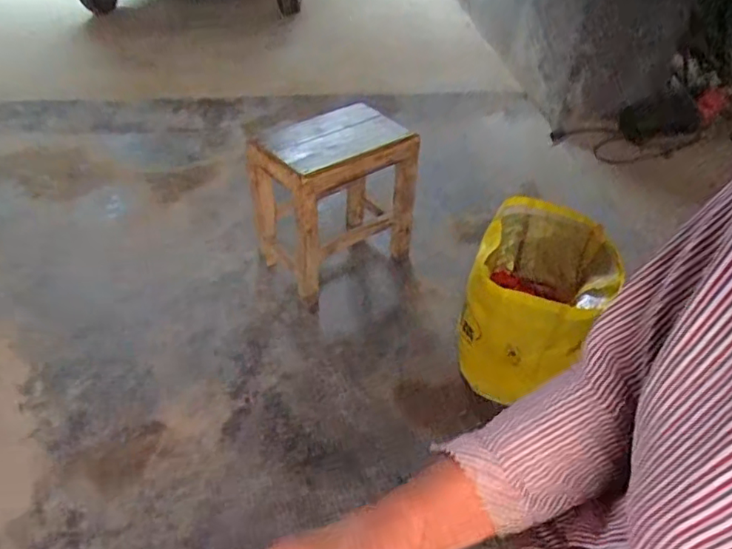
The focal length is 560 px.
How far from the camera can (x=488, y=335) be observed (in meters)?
0.88

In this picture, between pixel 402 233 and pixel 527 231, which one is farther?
pixel 402 233

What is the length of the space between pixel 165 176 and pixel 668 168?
134.7cm

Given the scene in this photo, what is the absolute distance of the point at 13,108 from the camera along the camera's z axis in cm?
152.6

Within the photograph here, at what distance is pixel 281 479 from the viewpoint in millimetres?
833

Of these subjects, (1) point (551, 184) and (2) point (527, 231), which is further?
(1) point (551, 184)

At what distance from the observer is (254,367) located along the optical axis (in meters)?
0.98

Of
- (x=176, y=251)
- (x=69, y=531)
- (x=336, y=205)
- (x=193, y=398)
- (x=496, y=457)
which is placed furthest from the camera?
(x=336, y=205)

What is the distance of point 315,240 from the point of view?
1040 millimetres

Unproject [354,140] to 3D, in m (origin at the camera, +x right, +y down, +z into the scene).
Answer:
(-0.021, -0.243, 1.014)

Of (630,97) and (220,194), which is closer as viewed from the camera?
(220,194)

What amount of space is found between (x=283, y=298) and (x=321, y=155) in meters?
0.30

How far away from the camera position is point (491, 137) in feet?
5.18

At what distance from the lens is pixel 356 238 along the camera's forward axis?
110.4 centimetres

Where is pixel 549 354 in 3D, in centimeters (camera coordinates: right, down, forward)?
(27.4, 11.9, 85.1)

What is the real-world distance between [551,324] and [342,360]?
14.94 inches

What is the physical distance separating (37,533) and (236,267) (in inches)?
23.20

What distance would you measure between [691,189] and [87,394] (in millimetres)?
1546

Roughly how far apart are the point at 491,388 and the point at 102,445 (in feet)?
2.00

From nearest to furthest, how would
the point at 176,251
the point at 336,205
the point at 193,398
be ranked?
the point at 193,398
the point at 176,251
the point at 336,205

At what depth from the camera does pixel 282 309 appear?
1.09 m

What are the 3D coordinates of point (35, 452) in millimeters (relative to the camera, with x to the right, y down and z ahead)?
(-498, 268, 828)

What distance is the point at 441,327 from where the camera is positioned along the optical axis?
112.0 centimetres
